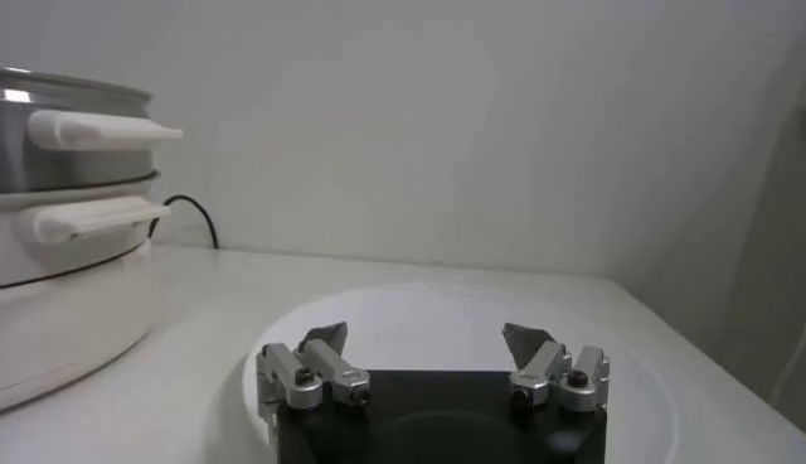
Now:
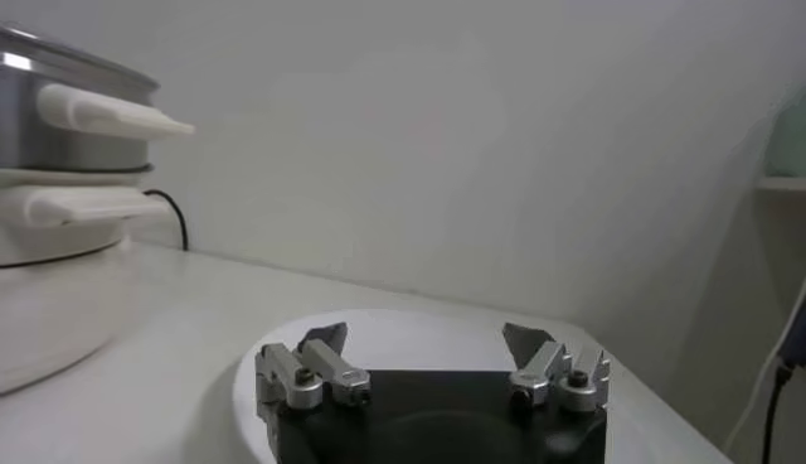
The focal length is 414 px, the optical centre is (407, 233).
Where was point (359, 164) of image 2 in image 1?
[365, 143]
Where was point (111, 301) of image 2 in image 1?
[137, 302]
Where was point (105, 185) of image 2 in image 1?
[109, 197]
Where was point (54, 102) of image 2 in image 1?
[43, 127]
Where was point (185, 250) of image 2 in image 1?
[213, 246]
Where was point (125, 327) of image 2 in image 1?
[158, 324]
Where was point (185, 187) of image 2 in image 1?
[206, 187]
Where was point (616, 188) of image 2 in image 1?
[636, 133]
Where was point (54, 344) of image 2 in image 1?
[90, 345]
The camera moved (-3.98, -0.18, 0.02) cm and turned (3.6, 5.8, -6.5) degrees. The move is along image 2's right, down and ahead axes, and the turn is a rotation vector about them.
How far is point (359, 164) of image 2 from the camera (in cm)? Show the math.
In image 1: (365, 143)
Lens distortion: small
Without the rotation = (365, 143) rotated by (-3.6, -5.8, 6.5) degrees = (332, 162)
Shift in x = 332 - 359 = -27 px
Pixels from centre = 332 - 407 = -75 px
Depth = (focal length * move right - pixels from centre * move ahead) / shift = (414 * (-3.98) - (-75) * 0.02) / (-27) = (-1647.72 - (-1.5)) / (-27) = -1646.22 / (-27) = 61.0 cm
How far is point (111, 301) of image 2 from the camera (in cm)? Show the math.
In image 1: (137, 302)
Lens distortion: small
Without the rotation = (137, 302) rotated by (-3.6, -5.8, 6.5) degrees = (61, 299)
Shift in x = 61 - 111 = -50 px
Pixels from centre = 61 - 407 = -346 px
Depth = (focal length * move right - pixels from centre * move ahead) / shift = (414 * (-3.98) - (-346) * 0.02) / (-50) = (-1647.72 - (-6.92)) / (-50) = -1640.8 / (-50) = 32.8 cm
